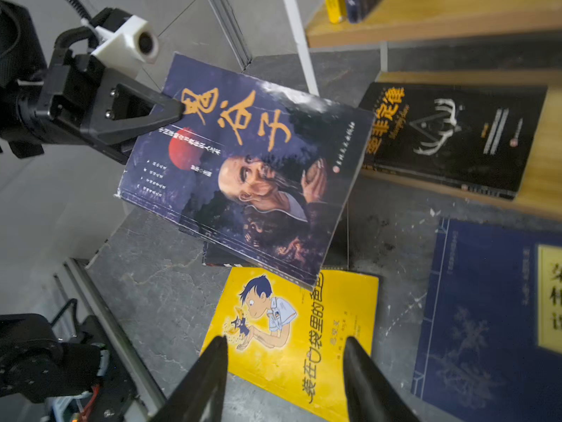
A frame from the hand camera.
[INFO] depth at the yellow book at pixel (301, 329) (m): 0.280
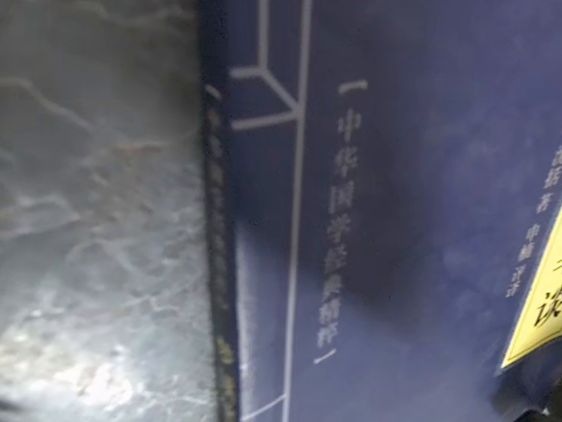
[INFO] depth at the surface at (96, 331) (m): 0.071
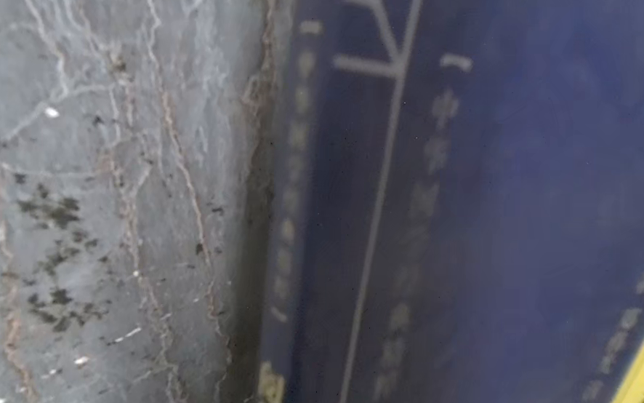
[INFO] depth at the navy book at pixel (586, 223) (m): 0.084
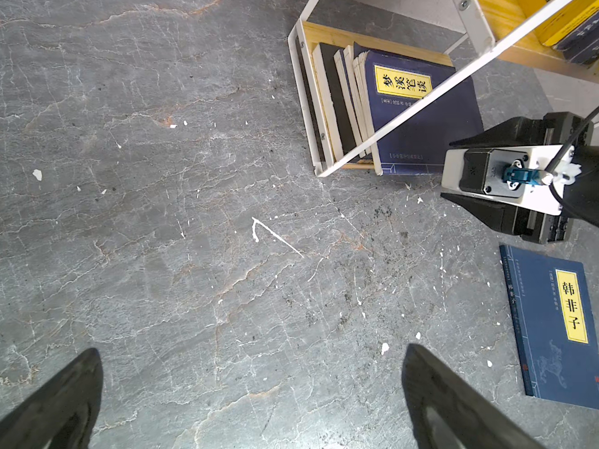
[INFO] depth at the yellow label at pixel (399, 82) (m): 0.363
